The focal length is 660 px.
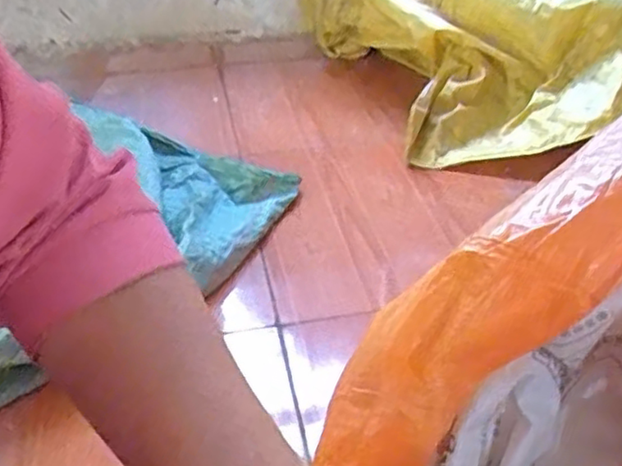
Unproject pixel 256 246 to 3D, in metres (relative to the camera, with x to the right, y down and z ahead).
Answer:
(-0.104, 0.025, 1.251)

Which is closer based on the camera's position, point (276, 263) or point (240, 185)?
point (276, 263)

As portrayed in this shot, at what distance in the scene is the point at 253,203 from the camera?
1.368 meters

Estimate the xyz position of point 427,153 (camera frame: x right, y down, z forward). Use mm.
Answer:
(286, -196, 1593)

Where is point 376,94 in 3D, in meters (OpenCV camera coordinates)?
(0.186, -0.395, 1.858)

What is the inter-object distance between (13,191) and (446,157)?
4.362ft

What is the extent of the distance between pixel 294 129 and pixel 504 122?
52.6 cm

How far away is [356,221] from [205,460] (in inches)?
42.35

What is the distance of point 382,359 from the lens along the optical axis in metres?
0.539

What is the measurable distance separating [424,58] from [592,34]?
41.9 centimetres

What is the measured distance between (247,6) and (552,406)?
1749 millimetres

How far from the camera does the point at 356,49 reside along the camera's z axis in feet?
6.203

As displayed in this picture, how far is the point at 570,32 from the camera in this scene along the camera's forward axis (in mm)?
1551

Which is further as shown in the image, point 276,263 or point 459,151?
point 459,151

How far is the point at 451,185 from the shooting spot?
1513 millimetres

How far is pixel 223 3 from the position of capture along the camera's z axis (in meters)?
2.043

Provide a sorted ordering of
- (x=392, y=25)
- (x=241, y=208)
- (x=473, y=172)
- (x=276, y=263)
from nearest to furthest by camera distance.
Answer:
(x=276, y=263) → (x=241, y=208) → (x=473, y=172) → (x=392, y=25)

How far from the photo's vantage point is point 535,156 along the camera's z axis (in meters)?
1.466

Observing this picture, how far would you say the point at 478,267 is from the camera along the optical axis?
544 millimetres

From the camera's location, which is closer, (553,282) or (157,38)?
(553,282)

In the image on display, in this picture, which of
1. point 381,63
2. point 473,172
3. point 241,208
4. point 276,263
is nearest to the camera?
point 276,263

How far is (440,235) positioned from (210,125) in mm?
825

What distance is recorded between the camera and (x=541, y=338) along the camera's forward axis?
54.8 centimetres
